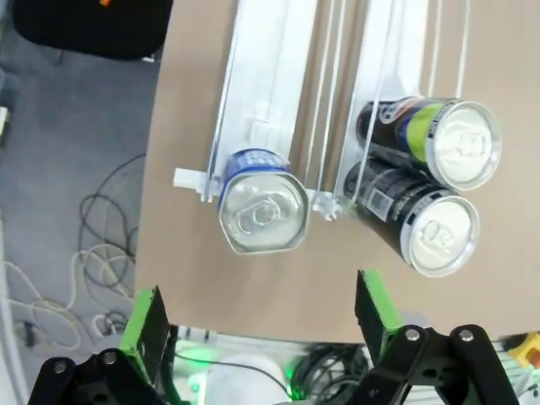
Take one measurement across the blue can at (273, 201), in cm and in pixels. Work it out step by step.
Real size ≈ 4.7 cm
Edge pixels: (220, 201), (308, 201)
Size in pixels = 308 - 220 = 88 px
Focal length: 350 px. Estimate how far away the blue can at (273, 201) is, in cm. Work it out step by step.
Depth = focal length · real size / size in pixels = 350 · 4.7 / 88 = 18.7 cm
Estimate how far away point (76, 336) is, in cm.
135.8
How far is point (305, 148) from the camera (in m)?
0.327
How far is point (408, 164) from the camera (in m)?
0.227
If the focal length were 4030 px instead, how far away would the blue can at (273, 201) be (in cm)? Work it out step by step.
Depth = focal length · real size / size in pixels = 4030 · 4.7 / 88 = 215.2 cm
